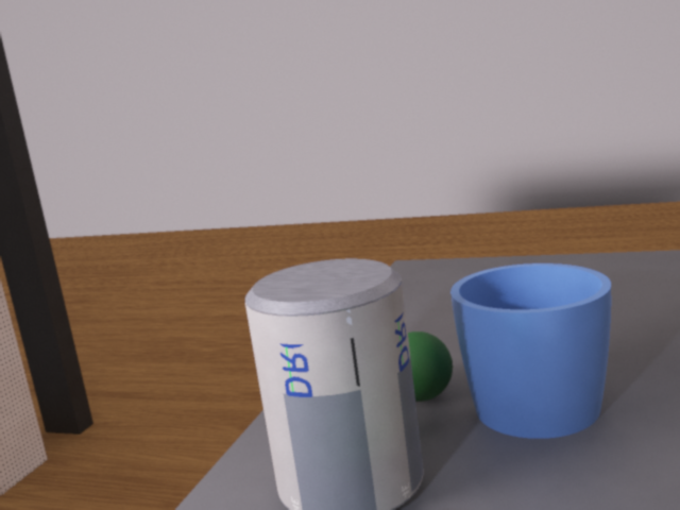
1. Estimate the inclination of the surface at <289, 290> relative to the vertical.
90 degrees.
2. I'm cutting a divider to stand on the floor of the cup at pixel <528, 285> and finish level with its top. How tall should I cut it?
6.7 centimetres.
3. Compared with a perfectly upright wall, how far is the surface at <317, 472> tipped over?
0 degrees.
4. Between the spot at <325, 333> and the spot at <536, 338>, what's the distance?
11.9 centimetres.
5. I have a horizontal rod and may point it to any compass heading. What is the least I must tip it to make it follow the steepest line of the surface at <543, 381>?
83 degrees.
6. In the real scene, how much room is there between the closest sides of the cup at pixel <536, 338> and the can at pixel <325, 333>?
4.4 centimetres.
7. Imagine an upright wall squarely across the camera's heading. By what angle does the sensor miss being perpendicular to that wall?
76 degrees.
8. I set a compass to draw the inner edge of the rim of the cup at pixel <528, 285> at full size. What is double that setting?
7.7 centimetres.
